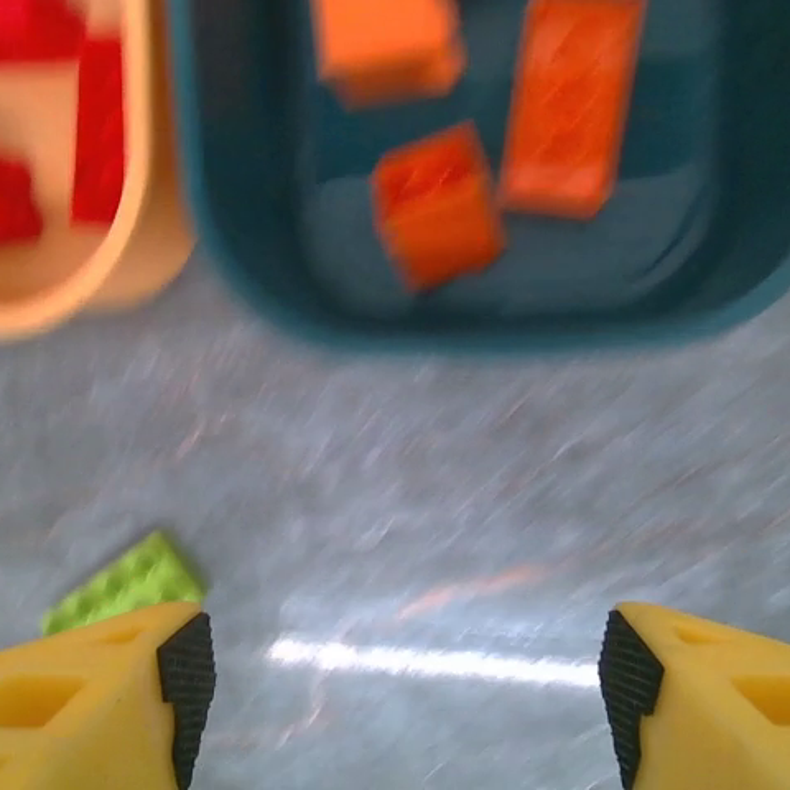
The light green lego near (147,576) vs the small square orange plastic brick near (433,196), closer to tool tip?
Answer:
small square orange plastic brick
Report the depth value at the orange lego near (580,53). (Unit: millimetres) A rough figure will do.
Answer:
196
Sideways distance, fingertips to the orange lego near (580,53) in millimetres? A rough figure will do. Positive means right.
Answer:
+53
